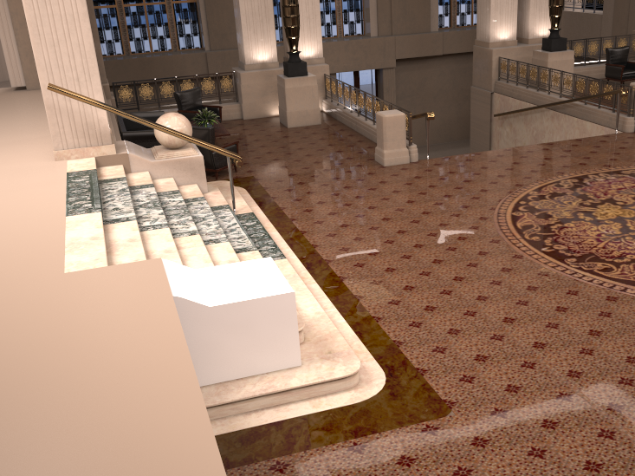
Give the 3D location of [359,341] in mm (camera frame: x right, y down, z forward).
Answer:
(384, 932, 6840)

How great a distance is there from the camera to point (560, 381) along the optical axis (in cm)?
595

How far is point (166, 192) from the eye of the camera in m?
9.69

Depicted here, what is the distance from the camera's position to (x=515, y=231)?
927cm

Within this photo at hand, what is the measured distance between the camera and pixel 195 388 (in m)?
4.40

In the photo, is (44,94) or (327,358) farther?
(44,94)

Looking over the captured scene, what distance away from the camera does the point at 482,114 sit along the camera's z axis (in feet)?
61.0

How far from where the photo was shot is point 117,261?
6.83 meters

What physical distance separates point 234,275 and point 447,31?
19.9 meters

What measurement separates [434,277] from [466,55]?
1892 centimetres

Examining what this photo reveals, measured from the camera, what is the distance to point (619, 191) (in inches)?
412

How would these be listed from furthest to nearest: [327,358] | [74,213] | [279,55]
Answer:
[279,55] → [74,213] → [327,358]

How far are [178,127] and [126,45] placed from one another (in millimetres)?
13623

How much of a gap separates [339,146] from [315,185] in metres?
2.49

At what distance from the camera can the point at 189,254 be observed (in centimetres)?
758

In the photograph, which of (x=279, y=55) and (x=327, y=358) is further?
(x=279, y=55)

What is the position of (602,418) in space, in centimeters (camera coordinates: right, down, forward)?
(210, 133, 543)

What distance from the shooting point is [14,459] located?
12.8ft

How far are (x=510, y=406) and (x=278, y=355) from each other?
1872mm

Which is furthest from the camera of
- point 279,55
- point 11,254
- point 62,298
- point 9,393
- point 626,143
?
point 279,55

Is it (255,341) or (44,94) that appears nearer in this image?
(255,341)

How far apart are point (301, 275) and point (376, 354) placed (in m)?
2.00

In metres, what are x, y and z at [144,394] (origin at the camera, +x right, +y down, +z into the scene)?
(-0.99, 0.90, 4.38)
